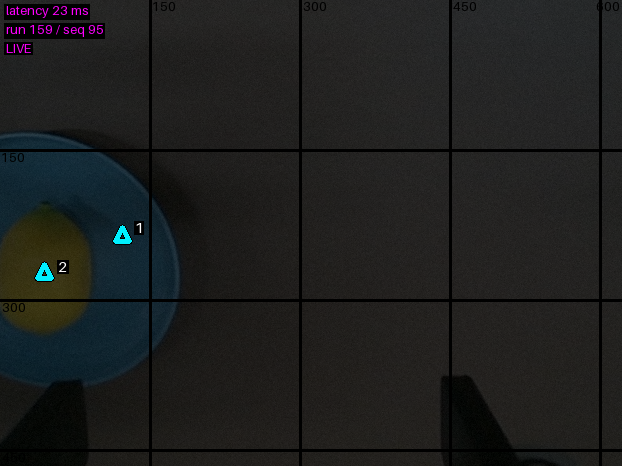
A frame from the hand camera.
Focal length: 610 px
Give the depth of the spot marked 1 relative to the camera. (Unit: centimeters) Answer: 43.3 cm
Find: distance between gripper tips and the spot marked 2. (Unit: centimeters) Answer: 27.7 cm
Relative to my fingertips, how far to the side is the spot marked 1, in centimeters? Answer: left by 11.7 cm
